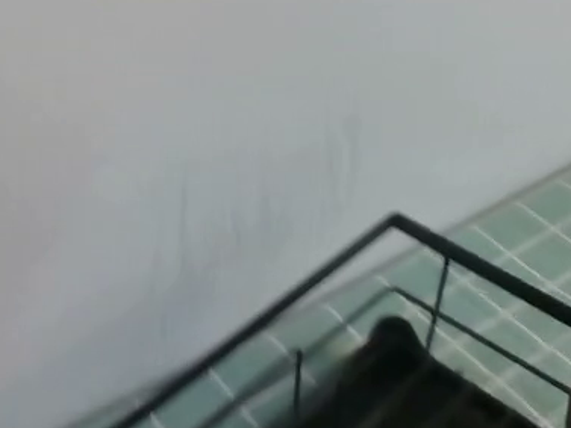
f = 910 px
pixel (121, 292) camera depth: 48.6 centimeters
true distance pixel (453, 31) to pixel (358, 372): 20.7 centimeters
measured distance pixel (240, 100) to pixel (470, 40): 16.2 centimeters
lens-to-pixel (453, 31) distance: 52.8 centimeters
est. distance pixel (121, 292) to pixel (455, 381): 20.3 centimeters
depth offset pixel (455, 381) relative to pixel (240, 100): 8.2 centimeters
